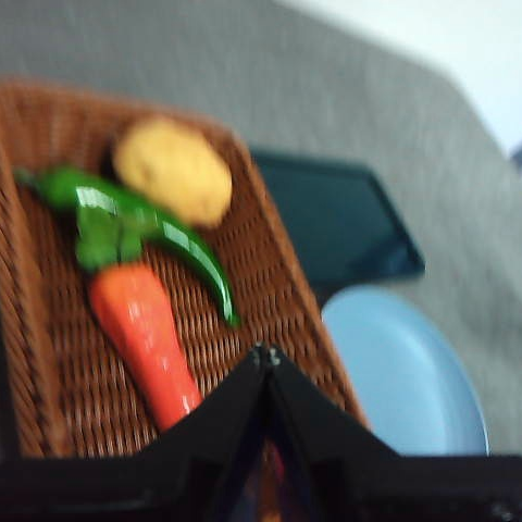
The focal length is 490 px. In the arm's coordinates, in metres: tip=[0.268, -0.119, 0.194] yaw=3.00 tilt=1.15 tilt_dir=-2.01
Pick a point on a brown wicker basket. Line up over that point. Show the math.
Brown wicker basket: pixel (79, 407)
Where the gripper would land: (65, 514)
Gap right in the picture: about -0.008 m (as if seen from straight overhead; perspective puts the point's pixel right of the landing spot)
Gap up in the picture: about 0.051 m
Picture right, in the arm's axes = (cos(yaw), sin(yaw)) = (cos(3.00), sin(3.00)) = (-0.990, 0.141)
Picture up, in the arm's axes = (-sin(yaw), cos(yaw)) = (-0.141, -0.990)
Move = gap right * picture right + gap up * picture up = -0.008 * (-0.990, 0.141) + 0.051 * (-0.141, -0.990) = (0.001, -0.052) m
New position = tip + move = (0.268, -0.119) + (0.001, -0.052) = (0.269, -0.171) m
Length of the move = sqrt(0.001^2 + (-0.052)^2) = 0.052 m
Lined up before the move (within 0.02 m)? 0.052 >= 0.02, so no
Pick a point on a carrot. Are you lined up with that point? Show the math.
Carrot: pixel (128, 298)
Where the gripper would land: (65, 514)
Gap right in the picture: about -0.004 m
Gap up in the picture: about 0.104 m
Picture right, in the arm's axes = (cos(yaw), sin(yaw)) = (cos(3.00), sin(3.00)) = (-0.990, 0.141)
Picture up, in the arm's axes = (-sin(yaw), cos(yaw)) = (-0.141, -0.990)
Move = gap right * picture right + gap up * picture up = -0.004 * (-0.990, 0.141) + 0.104 * (-0.141, -0.990) = (-0.011, -0.104) m
New position = tip + move = (0.268, -0.119) + (-0.011, -0.104) = (0.257, -0.223) m
Length of the move = sqrt((-0.011)^2 + (-0.104)^2) = 0.105 m
Lined up (within 0.02 m)? 0.105 >= 0.02, so no
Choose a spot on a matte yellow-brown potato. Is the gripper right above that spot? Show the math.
Matte yellow-brown potato: pixel (164, 160)
Where the gripper would land: (65, 514)
Gap right in the picture: about -0.005 m (as if seen from straight overhead; perspective puts the point's pixel right of the landing spot)
Gap up in the picture: about 0.205 m
Picture right, in the arm's axes = (cos(yaw), sin(yaw)) = (cos(3.00), sin(3.00)) = (-0.990, 0.141)
Picture up, in the arm's axes = (-sin(yaw), cos(yaw)) = (-0.141, -0.990)
Move = gap right * picture right + gap up * picture up = -0.005 * (-0.990, 0.141) + 0.205 * (-0.141, -0.990) = (-0.024, -0.204) m
New position = tip + move = (0.268, -0.119) + (-0.024, -0.204) = (0.244, -0.323) m
Length of the move = sqrt((-0.024)^2 + (-0.204)^2) = 0.205 m
Lined up (within 0.02 m)? 0.205 >= 0.02, so no
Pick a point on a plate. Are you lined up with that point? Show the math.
Plate: pixel (418, 397)
Where the gripper would land: (65, 514)
Gap right in the picture: about 0.289 m
Gap up in the picture: about 0.132 m
Picture right, in the arm's axes = (cos(yaw), sin(yaw)) = (cos(3.00), sin(3.00)) = (-0.990, 0.141)
Picture up, in the arm's axes = (-sin(yaw), cos(yaw)) = (-0.141, -0.990)
Move = gap right * picture right + gap up * picture up = 0.289 * (-0.990, 0.141) + 0.132 * (-0.141, -0.990) = (-0.305, -0.090) m
New position = tip + move = (0.268, -0.119) + (-0.305, -0.090) = (-0.037, -0.209) m
Length of the move = sqrt((-0.305)^2 + (-0.090)^2) = 0.318 m
Lined up (within 0.02 m)? 0.318 >= 0.02, so no
